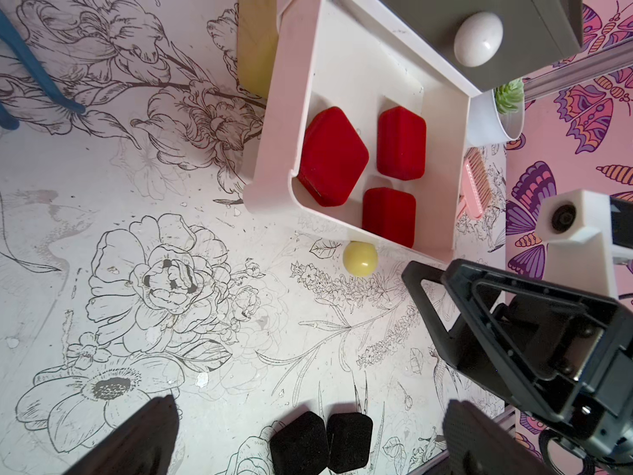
> How far forward along the approach axis does the yellow knob sit relative to the gripper's fingertips? In mm, please. Tell me briefly.
Around 142 mm to go.
> Operator question: is the yellow knob to the gripper's left in this view? True or false?
false
